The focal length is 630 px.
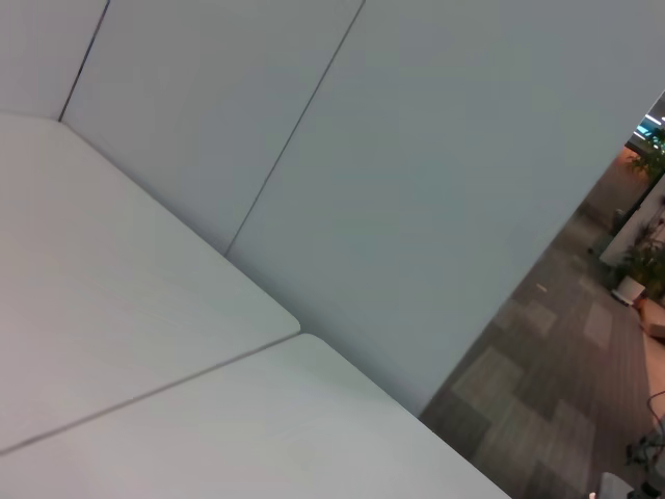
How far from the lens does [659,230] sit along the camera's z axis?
21.617 ft

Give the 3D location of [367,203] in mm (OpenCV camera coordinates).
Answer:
(59, -70, 891)

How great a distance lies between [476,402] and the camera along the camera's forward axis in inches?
103.28

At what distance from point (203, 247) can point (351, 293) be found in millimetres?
242

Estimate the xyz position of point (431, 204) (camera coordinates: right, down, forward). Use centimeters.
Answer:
(14.3, -6.5, 85.3)

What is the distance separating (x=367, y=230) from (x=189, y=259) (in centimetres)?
25.9

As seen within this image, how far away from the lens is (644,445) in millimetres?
2957

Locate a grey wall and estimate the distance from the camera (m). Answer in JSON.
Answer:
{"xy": [416, 157], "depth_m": 0.853}

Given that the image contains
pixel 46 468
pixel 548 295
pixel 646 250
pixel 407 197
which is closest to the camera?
pixel 46 468

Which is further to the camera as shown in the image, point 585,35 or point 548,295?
point 548,295

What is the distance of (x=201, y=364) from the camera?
2.330ft

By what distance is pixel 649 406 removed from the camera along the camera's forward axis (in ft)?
12.29

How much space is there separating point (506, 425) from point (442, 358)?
188.4 cm

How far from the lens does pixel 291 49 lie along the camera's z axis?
0.91m

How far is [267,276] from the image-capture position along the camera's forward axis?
38.36 inches

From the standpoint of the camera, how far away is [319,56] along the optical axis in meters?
0.89

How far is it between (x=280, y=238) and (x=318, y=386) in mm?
253

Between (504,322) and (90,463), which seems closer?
(90,463)
